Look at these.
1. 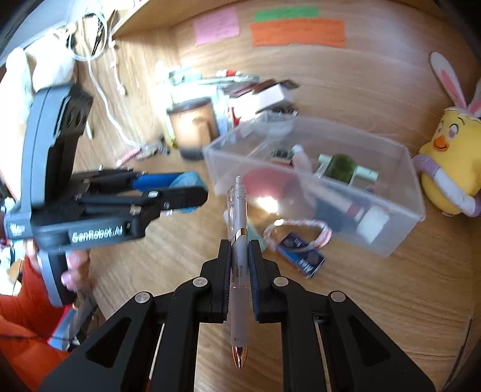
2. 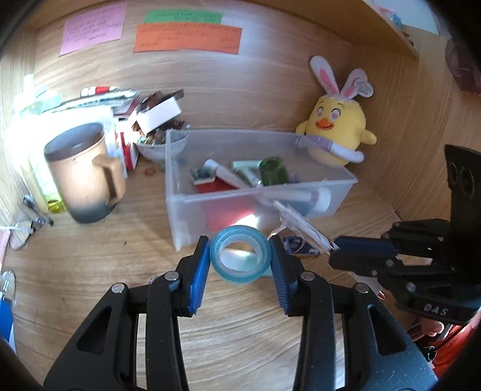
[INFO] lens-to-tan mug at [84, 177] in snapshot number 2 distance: 15.2 centimetres.
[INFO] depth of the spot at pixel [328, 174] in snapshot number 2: 29.1 centimetres.
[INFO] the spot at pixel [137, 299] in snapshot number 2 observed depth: 6.7 centimetres.
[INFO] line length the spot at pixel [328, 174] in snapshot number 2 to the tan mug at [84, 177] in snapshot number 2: 35.5 centimetres.
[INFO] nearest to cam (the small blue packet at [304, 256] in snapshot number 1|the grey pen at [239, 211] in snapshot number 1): The grey pen.
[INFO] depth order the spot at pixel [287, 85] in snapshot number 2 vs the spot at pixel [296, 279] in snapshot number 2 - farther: The spot at pixel [287, 85] in snapshot number 2.
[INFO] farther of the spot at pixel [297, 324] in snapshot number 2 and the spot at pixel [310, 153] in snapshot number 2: The spot at pixel [310, 153] in snapshot number 2.
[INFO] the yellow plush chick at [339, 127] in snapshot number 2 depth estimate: 33.3 centimetres.
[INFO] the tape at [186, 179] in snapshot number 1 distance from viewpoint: 17.4 centimetres.
